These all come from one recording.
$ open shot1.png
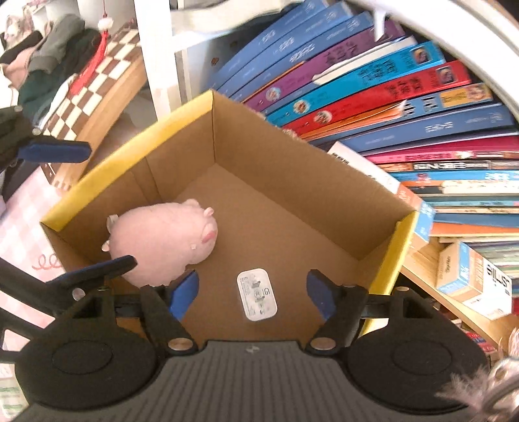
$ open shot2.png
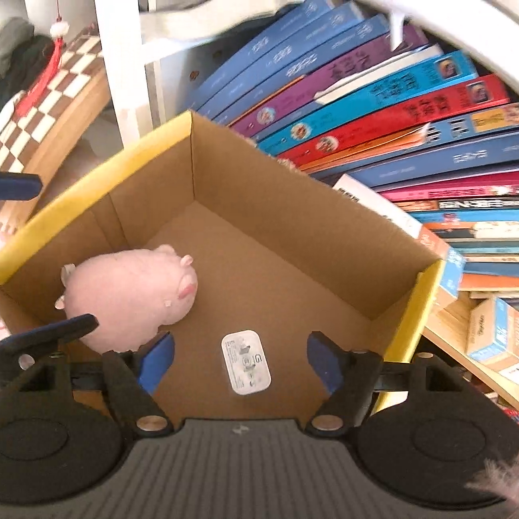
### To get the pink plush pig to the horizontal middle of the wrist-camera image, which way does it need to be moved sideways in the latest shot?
Right

